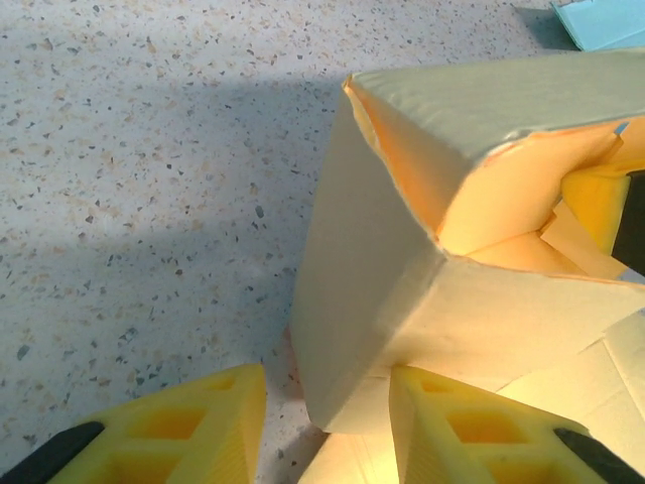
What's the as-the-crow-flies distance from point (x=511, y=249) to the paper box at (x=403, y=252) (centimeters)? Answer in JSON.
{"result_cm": 12.0}

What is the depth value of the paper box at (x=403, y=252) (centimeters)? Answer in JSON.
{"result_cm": 7.1}

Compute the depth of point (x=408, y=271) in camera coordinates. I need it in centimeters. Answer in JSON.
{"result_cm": 7.1}

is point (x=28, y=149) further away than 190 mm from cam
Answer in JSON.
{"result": false}

